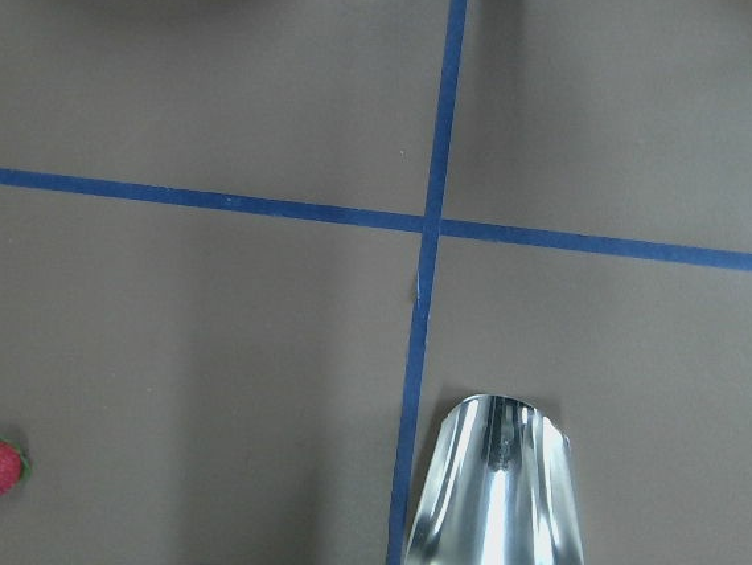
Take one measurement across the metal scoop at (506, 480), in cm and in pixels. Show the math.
Real size: about 8.0 cm
Opposite edges: (426, 480), (570, 480)
Size in pixels = 570 - 426 = 144 px
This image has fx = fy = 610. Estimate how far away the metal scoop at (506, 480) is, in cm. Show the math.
Distance = focal length * real size / size in pixels = 610 * 8.0 / 144 = 33.9 cm
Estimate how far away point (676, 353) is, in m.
0.354
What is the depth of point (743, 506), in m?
0.350
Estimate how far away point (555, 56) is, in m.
0.361
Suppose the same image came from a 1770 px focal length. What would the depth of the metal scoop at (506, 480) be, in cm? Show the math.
Distance = focal length * real size / size in pixels = 1770 * 8.0 / 144 = 98.3 cm
